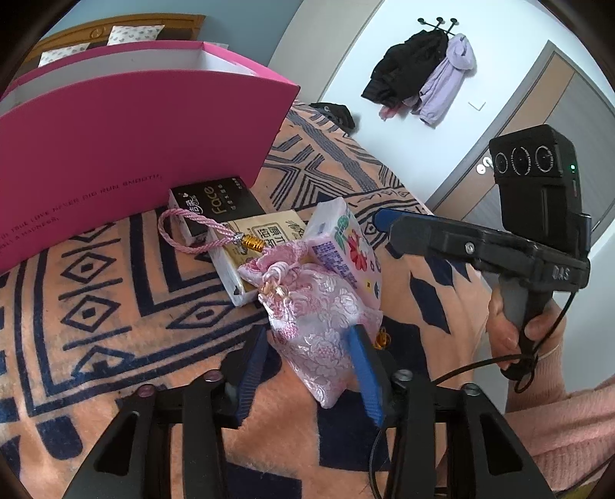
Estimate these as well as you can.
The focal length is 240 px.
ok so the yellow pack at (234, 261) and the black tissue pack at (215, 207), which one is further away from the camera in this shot black tissue pack
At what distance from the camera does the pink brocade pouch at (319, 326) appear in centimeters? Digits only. 11.8
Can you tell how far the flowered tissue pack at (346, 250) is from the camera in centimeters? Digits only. 14.1
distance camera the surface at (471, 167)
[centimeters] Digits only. 102.2
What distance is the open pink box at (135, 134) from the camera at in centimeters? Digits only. 8.9
